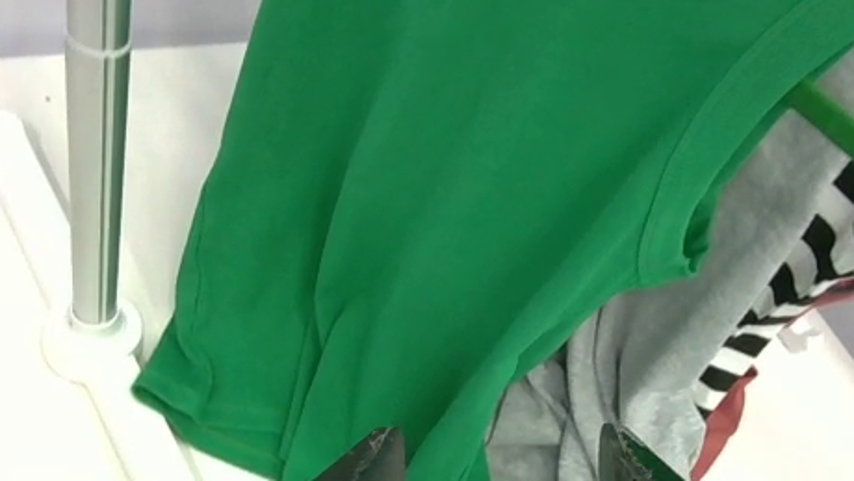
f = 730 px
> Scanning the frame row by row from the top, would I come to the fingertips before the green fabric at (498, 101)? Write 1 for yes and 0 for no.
0.
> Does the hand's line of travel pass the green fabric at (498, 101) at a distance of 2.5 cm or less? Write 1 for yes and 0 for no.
0
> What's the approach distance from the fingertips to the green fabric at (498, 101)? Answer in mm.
In the gripper's forward direction, the gap from the tips to the green fabric at (498, 101) measures 203 mm.
